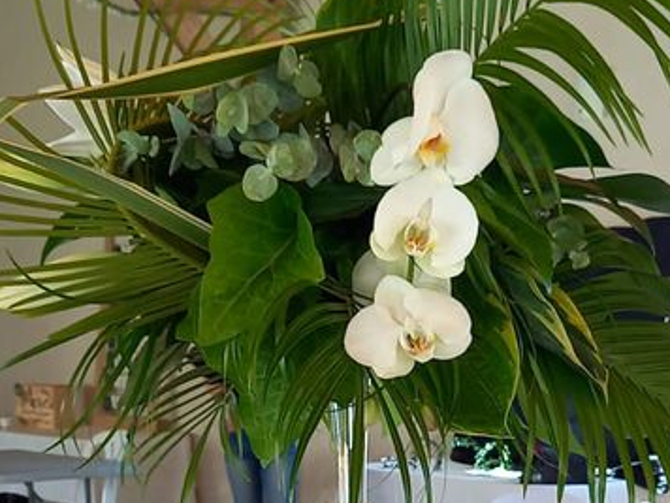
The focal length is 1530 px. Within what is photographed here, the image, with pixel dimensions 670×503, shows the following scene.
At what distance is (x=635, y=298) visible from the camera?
3.66 ft

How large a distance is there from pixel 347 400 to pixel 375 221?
15 cm

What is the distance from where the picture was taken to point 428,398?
1027 millimetres

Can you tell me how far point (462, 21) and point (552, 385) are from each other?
259 millimetres

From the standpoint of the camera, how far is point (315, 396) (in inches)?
39.7

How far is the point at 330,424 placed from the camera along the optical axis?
3.61ft

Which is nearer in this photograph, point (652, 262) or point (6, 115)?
point (6, 115)

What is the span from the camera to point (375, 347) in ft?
3.07

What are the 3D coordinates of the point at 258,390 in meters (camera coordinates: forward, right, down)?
(1.04, -0.05, 0.09)

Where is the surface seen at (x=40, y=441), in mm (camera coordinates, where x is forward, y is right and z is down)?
(8453, -1603, 1033)

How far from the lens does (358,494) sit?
1031 millimetres

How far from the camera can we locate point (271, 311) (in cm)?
96

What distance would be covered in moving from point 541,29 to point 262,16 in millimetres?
278

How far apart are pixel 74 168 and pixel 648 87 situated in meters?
5.22

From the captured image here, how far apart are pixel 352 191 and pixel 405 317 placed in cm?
12

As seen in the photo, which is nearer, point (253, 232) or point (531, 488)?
point (253, 232)

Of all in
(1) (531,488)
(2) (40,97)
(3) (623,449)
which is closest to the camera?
(2) (40,97)

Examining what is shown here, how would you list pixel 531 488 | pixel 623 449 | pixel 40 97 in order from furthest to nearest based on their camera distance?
pixel 531 488, pixel 623 449, pixel 40 97

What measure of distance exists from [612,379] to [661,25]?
0.25 metres

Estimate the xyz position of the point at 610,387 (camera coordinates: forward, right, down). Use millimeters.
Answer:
(1065, 191, 94)

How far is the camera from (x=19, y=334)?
10220mm

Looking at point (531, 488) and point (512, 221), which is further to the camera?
point (531, 488)

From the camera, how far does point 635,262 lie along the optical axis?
3.71 feet
